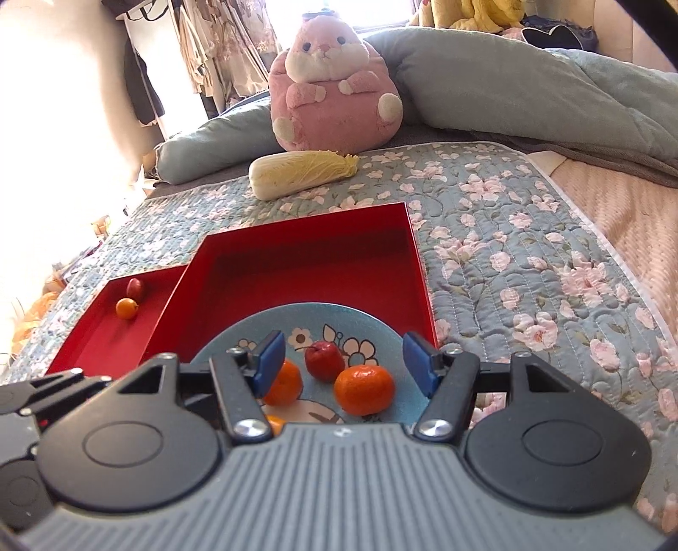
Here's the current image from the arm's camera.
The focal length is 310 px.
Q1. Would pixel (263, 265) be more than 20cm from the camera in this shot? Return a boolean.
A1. True

